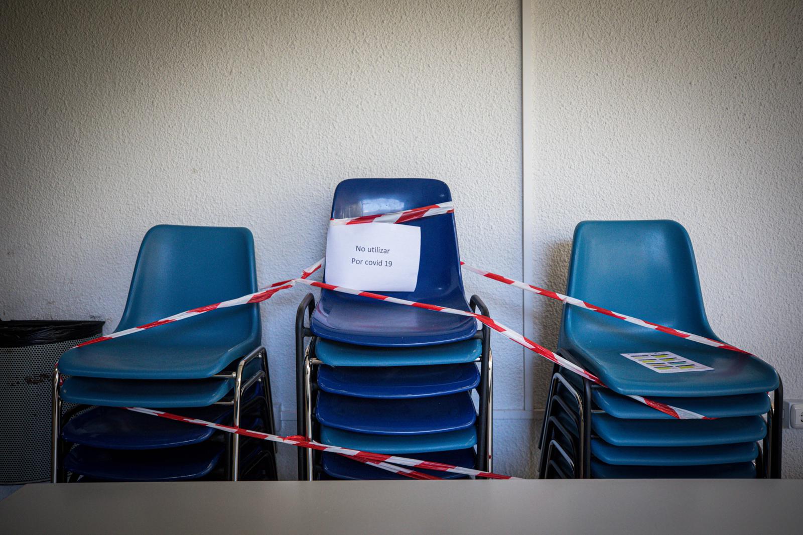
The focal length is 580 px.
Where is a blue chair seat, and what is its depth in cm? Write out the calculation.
Position in the image: (654, 297)
Opposite edges: (574, 231), (725, 395)
Span in pixels = √((725 − 574)² + (395 − 231)²) = 223 px
Actual span ≈ 66.9 cm
Depth = focal length × actual span ÷ span in pixels = 580 × 66.9 ÷ 223 = 174.0 cm
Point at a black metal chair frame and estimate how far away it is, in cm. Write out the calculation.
Position in the image: (586, 414)
Opposite edges: (545, 417), (781, 438)
Span in pixels = √((781 − 545)² + (438 − 417)²) = 237 px
Actual span ≈ 58.9 cm
Depth = focal length × actual span ÷ span in pixels = 580 × 58.9 ÷ 237 = 144.1 cm
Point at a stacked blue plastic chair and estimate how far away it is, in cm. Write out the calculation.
Position in the image: (394, 354)
Opposite edges: (385, 477), (409, 178)
Span in pixels = √((409 − 385)² + (477 − 178)²) = 300 px
Actual span ≈ 77.5 cm
Depth = focal length × actual span ÷ span in pixels = 580 × 77.5 ÷ 300 = 149.8 cm
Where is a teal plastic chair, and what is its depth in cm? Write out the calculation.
Position in the image: (170, 348)
Opposite edges: (62, 478), (250, 232)
Span in pixels = √((250 − 62)² + (478 − 232)²) = 310 px
Actual span ≈ 91.0 cm
Depth = focal length × actual span ÷ span in pixels = 580 × 91.0 ÷ 310 = 170.3 cm
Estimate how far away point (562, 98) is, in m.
1.927
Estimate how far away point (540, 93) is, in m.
1.927
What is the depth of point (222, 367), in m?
1.452
